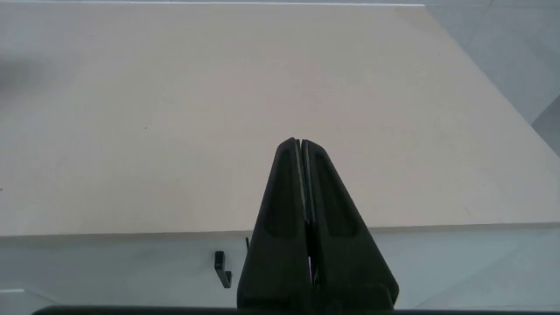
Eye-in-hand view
Query: Find the real distance, not the image one, between the point at x=223, y=162 and the counter @ x=262, y=104. [millimetres] No need to be exact.
Result: 121 mm
Query: For the log: distance between the point at x=175, y=72 and the point at x=405, y=198? [millimetres] No need to be exact.
Result: 410 mm
Query: Distance of the point at x=175, y=72 from the lens? [millimetres] No need to be exact.
Result: 489 mm
Query: Could you tell me how far apart the point at x=342, y=51 and the point at x=216, y=59 really are? [millimetres] No need to be exact.
Result: 233 mm
Query: Is the counter @ x=262, y=104 nearer than 1000 mm to the camera or not?
Result: yes
Query: Next, the distance between the point at x=112, y=191 and the point at x=359, y=192. [millimetres] No need to be exact.
Result: 297 mm
Query: I'd like the distance from the camera to the point at x=216, y=59. [millimetres] No need to be exact.
Result: 511 mm
